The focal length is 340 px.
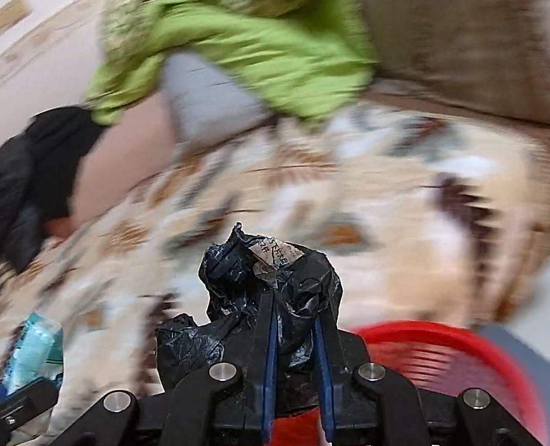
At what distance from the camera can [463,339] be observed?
21.0cm

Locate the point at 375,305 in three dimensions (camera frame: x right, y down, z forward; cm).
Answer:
(8.9, 7.4, 29.1)

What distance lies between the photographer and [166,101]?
2.681 feet

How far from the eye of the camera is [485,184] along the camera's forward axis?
0.329m

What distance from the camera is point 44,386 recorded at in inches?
6.23

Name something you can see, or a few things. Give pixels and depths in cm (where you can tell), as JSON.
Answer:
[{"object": "sofa", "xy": [474, 15], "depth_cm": 35.1}, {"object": "basket", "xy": [479, 366], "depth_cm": 19.8}, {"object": "crumpled plastic bag", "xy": [273, 277]}, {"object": "blanket", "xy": [251, 38], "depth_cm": 67.8}]

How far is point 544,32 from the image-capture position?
26.8 centimetres

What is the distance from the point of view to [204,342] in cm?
12.2

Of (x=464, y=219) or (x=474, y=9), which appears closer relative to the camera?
(x=464, y=219)

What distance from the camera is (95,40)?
35.40 inches

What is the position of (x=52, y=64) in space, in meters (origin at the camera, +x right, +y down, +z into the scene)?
(-0.741, -0.515, 0.863)

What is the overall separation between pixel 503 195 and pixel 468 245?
0.080m

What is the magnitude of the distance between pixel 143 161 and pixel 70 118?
1.053ft

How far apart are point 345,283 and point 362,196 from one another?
12.7 cm

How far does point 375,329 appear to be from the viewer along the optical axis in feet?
0.820

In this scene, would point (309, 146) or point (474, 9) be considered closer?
point (474, 9)

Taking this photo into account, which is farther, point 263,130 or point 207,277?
point 263,130

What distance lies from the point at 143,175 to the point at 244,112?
331mm
